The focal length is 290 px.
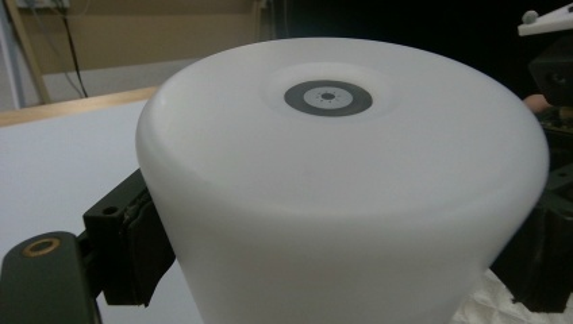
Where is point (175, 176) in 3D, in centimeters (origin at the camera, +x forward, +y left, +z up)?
(5.3, 2.0, -0.3)

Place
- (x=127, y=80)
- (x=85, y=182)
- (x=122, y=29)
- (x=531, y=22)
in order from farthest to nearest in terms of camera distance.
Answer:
(x=127, y=80), (x=122, y=29), (x=85, y=182), (x=531, y=22)

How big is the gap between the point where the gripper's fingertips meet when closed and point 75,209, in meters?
0.200

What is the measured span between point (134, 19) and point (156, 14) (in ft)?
0.336

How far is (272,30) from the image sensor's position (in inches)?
70.58

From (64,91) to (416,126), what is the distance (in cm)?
166.2

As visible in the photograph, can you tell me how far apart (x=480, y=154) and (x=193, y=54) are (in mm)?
1750

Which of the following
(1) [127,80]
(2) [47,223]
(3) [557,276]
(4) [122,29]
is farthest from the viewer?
(1) [127,80]

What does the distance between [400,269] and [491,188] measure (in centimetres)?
2.0

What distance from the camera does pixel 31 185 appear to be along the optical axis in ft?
0.768

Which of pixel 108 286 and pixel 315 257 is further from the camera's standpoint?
pixel 108 286

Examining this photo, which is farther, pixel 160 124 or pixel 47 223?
pixel 47 223

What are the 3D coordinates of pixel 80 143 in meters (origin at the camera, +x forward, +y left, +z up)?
(0.286, 0.203, 0.018)

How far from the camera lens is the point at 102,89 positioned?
1.486 metres

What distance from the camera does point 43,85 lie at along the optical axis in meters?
1.268

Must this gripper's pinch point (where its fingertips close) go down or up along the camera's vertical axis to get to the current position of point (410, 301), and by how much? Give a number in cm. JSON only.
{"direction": "down", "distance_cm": 1.8}

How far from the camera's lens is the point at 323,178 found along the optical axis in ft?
0.164

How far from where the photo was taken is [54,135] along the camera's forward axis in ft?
0.961

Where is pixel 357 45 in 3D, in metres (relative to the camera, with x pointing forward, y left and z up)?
(0.090, -0.022, 0.036)

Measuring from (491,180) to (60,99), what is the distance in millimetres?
1694

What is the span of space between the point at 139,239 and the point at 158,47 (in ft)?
5.373

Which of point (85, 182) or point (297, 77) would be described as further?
point (85, 182)

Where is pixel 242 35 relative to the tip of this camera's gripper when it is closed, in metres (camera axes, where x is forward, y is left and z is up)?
(1.623, 0.269, 0.759)

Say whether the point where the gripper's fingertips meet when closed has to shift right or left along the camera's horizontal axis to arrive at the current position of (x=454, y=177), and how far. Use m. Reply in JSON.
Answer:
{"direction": "right", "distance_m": 0.020}

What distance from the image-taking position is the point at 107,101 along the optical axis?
15.42 inches

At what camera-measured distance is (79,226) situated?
0.206 meters

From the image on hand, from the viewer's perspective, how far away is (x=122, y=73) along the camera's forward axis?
1.497 m
